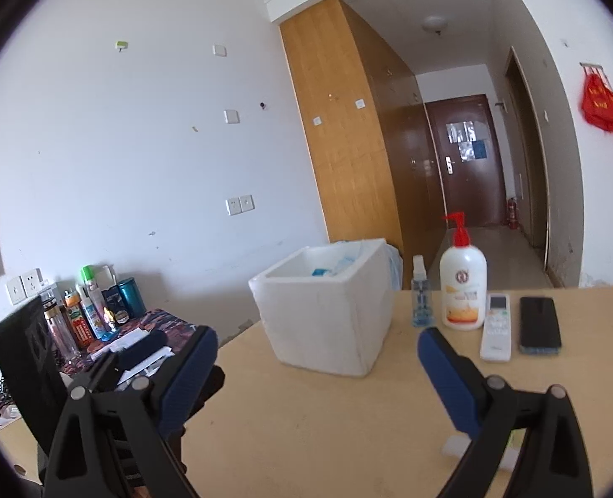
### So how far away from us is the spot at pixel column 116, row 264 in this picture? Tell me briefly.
Looks like 0.837 meters.

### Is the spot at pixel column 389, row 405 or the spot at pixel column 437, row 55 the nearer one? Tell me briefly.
Going with the spot at pixel column 389, row 405.

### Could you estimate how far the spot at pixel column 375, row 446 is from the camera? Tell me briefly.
Around 0.216 meters.

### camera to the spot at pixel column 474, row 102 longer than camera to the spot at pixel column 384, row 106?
yes

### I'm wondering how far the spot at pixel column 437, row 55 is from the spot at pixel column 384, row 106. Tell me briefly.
It's about 2.058 meters.

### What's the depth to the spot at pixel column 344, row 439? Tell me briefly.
The spot at pixel column 344, row 439 sits about 0.238 meters away.

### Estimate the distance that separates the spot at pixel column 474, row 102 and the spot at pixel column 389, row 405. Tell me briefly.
Somewhere around 4.171 meters.

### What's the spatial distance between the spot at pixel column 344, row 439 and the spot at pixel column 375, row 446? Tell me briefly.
Around 0.039 meters, point to point.

